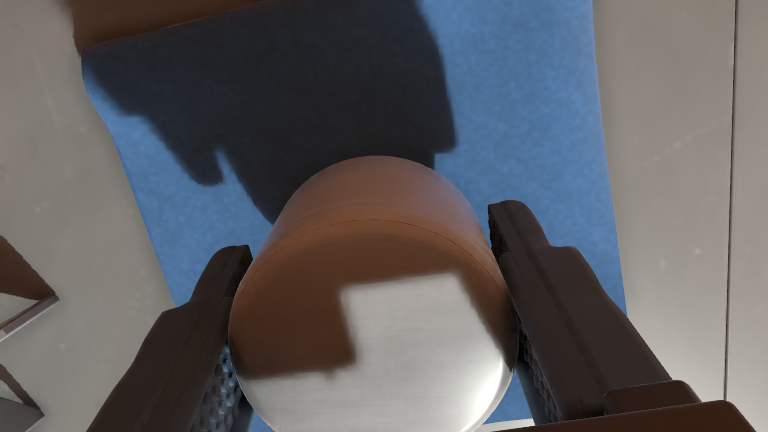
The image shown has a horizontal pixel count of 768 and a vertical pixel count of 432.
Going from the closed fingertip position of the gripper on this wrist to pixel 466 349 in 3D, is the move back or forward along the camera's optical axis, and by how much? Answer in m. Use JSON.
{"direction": "back", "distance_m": 0.042}

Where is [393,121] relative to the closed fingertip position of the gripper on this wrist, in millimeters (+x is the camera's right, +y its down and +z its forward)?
(6, -45, 19)

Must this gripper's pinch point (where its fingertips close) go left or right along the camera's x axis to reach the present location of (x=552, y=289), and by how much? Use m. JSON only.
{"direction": "right", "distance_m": 0.036}

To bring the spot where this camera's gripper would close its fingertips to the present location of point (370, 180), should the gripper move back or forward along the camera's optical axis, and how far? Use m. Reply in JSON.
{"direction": "back", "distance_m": 0.027}

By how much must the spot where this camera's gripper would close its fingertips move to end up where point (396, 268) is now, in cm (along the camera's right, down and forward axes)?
(0.5, -0.4, -4.8)

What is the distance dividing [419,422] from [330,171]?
6.8 cm

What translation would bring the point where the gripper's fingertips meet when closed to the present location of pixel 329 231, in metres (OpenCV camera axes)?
(-0.008, -0.011, -0.049)

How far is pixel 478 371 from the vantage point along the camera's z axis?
11.3 cm

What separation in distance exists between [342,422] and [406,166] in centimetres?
6.6

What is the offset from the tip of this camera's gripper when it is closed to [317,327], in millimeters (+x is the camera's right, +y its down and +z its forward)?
(-11, 9, -43)

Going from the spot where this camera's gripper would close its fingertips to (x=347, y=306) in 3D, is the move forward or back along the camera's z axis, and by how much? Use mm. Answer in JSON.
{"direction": "back", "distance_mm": 45}

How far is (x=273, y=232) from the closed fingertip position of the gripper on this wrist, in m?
0.041

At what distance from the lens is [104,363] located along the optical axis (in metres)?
0.206

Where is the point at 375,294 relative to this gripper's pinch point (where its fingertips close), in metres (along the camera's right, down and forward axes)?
(0.001, 0.002, -0.046)

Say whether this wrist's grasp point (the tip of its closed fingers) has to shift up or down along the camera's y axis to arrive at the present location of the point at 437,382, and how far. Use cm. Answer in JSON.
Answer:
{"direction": "down", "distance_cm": 2.2}

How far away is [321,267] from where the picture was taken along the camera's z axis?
105 millimetres

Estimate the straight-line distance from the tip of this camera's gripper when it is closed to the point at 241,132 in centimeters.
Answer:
6.5

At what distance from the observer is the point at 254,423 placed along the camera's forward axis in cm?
20.4

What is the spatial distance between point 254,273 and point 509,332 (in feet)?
0.179

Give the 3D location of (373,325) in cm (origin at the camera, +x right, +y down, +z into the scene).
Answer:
(-0.2, 2.3, 11.0)
